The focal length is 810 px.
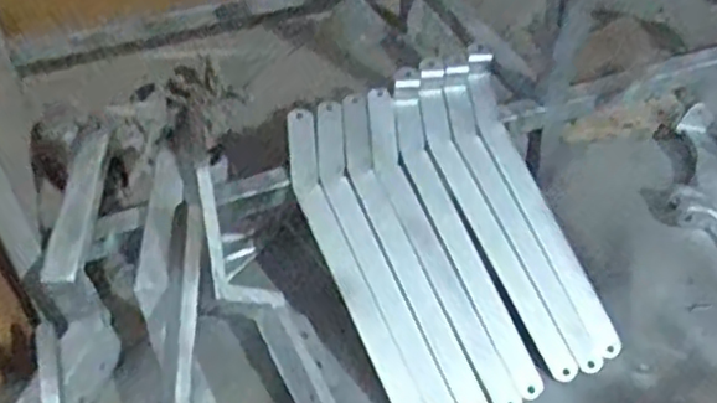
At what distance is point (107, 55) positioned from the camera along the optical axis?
4.210ft

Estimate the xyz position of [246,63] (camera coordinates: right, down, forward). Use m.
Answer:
(-0.182, -0.225, 1.354)

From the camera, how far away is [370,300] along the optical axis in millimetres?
849

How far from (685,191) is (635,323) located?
9.64 inches

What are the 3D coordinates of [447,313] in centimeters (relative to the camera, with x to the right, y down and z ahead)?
(9.5, 12.0, 85.6)

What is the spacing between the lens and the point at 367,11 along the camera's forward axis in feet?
4.495

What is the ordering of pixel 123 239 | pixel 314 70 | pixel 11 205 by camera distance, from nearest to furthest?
pixel 11 205 < pixel 123 239 < pixel 314 70

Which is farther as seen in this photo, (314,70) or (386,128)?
(314,70)

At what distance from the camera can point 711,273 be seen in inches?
37.33

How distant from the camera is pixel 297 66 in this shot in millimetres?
1375

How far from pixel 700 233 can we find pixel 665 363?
0.692ft

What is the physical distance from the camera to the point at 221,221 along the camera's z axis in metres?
0.883

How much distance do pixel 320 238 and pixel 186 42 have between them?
2.031 ft

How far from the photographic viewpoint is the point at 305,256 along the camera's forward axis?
99.2 centimetres

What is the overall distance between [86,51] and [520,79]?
0.660 m

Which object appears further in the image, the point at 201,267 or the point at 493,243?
the point at 493,243

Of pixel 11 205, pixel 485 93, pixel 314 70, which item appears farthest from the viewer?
pixel 314 70

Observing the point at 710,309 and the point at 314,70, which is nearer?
the point at 710,309

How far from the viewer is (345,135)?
0.937 metres

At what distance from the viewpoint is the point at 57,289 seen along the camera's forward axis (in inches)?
31.40

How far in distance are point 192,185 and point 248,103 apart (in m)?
0.433

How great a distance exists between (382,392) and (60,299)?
33.4 centimetres

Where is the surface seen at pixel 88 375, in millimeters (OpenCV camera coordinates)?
(-276, 179, 842)
